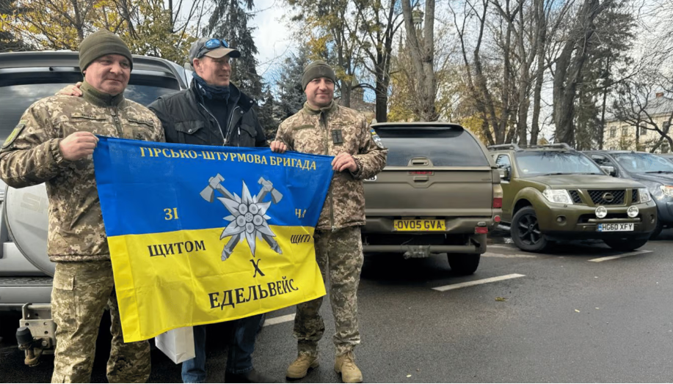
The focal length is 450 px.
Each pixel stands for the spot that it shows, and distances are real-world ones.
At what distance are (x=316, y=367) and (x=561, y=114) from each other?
52.1 ft

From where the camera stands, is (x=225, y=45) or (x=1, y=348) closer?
(x=225, y=45)

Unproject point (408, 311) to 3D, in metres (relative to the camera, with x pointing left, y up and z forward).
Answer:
(-0.73, -1.21, 4.59)

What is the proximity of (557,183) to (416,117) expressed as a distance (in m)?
6.98

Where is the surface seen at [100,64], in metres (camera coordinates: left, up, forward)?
(1.16, 0.63, 2.23)

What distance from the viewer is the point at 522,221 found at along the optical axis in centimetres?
795

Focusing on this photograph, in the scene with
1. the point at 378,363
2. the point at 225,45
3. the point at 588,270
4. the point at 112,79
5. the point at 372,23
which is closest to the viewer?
the point at 112,79

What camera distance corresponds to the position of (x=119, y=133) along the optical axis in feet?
7.62

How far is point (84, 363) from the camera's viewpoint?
2.18m

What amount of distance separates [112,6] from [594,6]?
14806mm

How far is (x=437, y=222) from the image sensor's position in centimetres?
516

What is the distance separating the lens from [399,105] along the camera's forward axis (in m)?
30.1

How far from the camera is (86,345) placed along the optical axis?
2207mm

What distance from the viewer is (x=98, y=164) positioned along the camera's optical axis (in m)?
2.16

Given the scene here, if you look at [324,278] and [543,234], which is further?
[543,234]

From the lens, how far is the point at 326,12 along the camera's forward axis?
22.4 meters

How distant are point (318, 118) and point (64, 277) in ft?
5.98

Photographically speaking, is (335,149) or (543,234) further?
(543,234)

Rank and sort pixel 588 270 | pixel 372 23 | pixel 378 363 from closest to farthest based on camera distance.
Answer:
pixel 378 363 → pixel 588 270 → pixel 372 23

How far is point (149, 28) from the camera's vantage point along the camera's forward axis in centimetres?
1043

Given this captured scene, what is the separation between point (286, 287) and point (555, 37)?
1829cm

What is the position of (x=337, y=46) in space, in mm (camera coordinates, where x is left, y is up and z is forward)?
(-76, 7505, 23375)

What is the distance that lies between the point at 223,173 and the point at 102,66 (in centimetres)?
83
